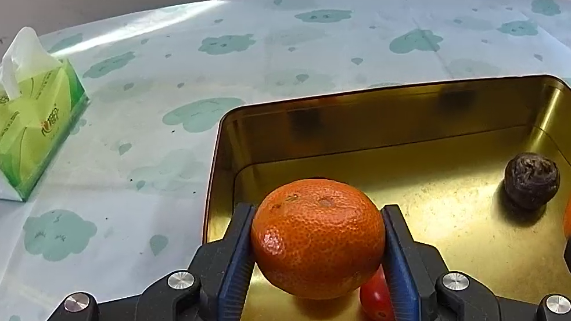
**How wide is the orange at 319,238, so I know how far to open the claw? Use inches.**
Around 1.5 inches, I'd say.

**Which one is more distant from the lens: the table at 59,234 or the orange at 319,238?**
That would be the table.

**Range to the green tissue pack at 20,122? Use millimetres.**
The camera is 214 millimetres from the green tissue pack at 20,122.

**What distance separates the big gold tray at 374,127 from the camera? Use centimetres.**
That's 22.8 centimetres.

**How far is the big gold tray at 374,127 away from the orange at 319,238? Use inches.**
roughly 5.6 inches

